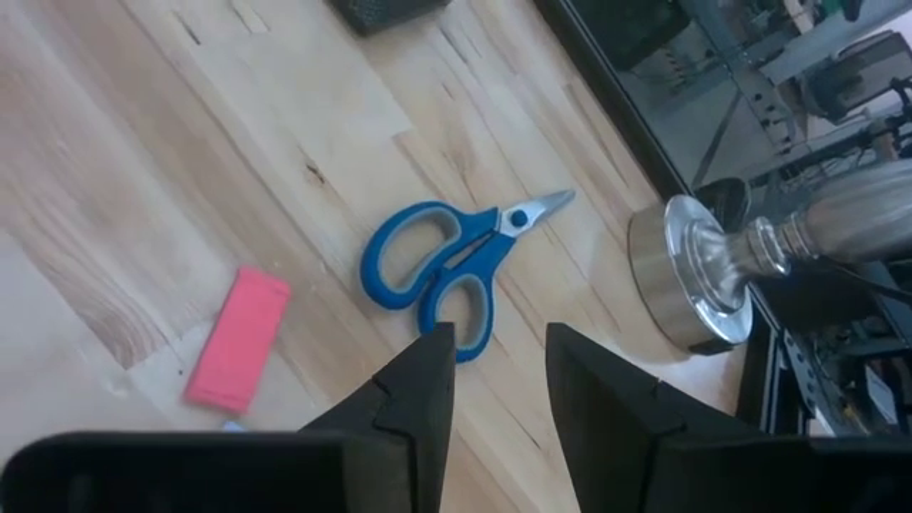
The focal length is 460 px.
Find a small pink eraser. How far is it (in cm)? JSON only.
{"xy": [223, 384], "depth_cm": 15.0}
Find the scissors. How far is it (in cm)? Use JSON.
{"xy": [489, 228], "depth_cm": 25.2}
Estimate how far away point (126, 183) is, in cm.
15.8
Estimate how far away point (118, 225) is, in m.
0.15
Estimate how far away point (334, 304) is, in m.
0.19
